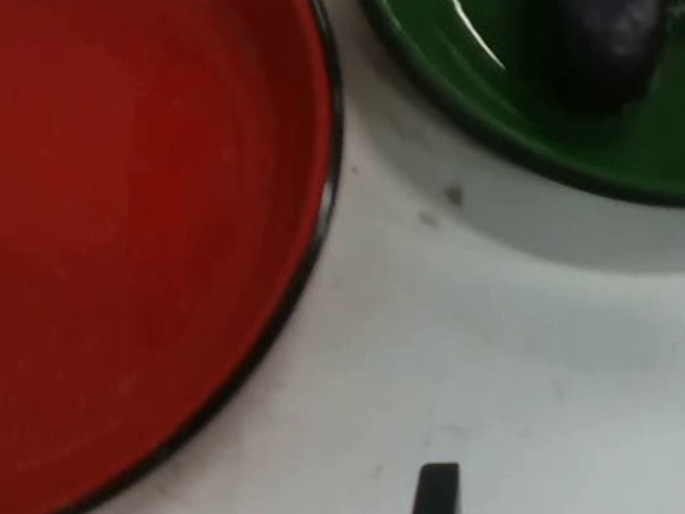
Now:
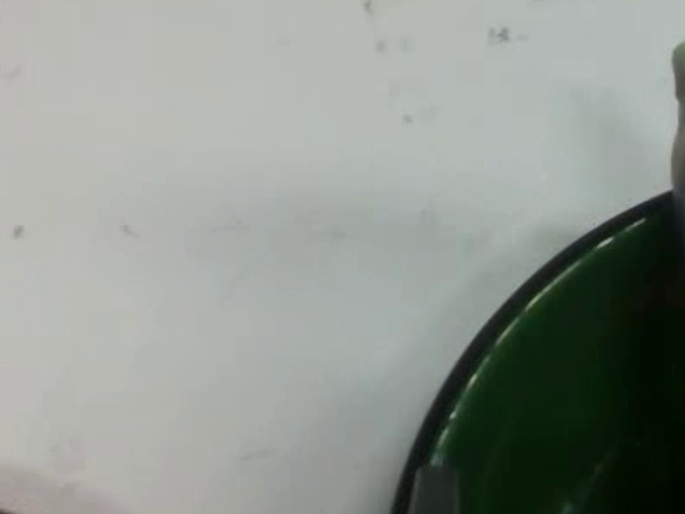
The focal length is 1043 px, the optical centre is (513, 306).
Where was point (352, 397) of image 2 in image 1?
out of view
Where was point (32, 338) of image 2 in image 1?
out of view
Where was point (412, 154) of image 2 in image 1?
out of view
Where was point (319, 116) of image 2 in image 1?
out of view
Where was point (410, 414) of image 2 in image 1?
out of view
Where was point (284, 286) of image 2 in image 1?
out of view
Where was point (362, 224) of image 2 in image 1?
out of view
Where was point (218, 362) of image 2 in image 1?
out of view
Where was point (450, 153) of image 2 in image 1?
out of view
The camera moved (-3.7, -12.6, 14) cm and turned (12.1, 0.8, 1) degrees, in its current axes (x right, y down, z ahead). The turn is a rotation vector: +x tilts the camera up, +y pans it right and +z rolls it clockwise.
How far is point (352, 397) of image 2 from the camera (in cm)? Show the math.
Match in image 1: out of view, so can't triangulate
Depth ≈ 26.4 cm
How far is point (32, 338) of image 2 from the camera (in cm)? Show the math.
Match in image 1: out of view, so can't triangulate
Depth ≈ 27.6 cm
